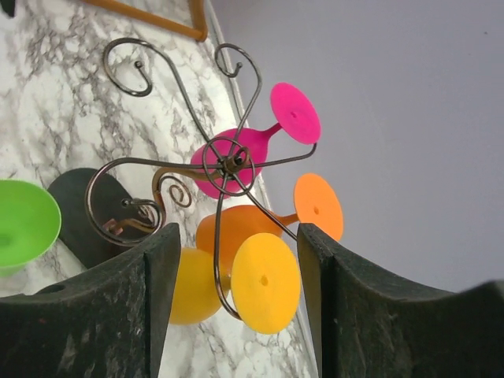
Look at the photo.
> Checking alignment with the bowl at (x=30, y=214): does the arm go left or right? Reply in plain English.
Pretty sure it's left.
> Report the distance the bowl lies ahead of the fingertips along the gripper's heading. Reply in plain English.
About 11.6 centimetres.
